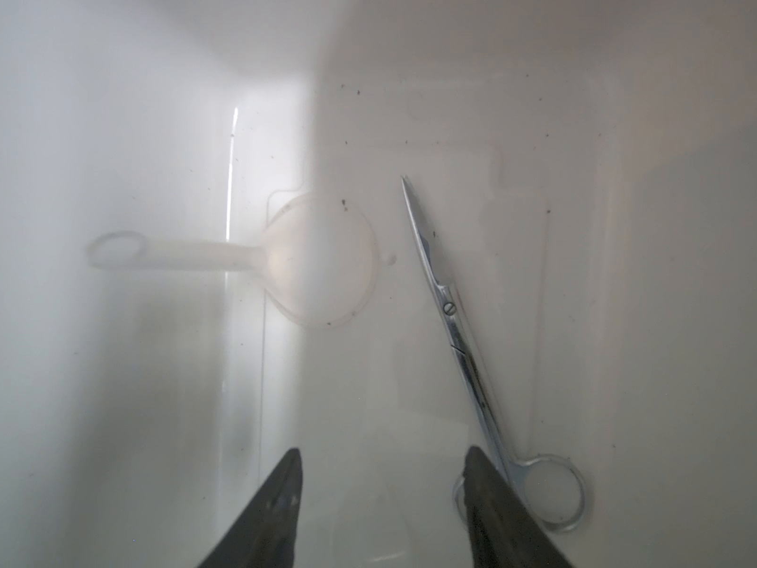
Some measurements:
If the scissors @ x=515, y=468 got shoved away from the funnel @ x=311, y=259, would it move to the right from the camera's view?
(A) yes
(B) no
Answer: (A) yes
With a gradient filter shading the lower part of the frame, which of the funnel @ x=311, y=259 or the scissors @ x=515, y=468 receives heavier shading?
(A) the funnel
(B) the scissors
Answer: (B) the scissors
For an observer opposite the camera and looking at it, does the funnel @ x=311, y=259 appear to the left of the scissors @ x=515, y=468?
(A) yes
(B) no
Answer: (B) no
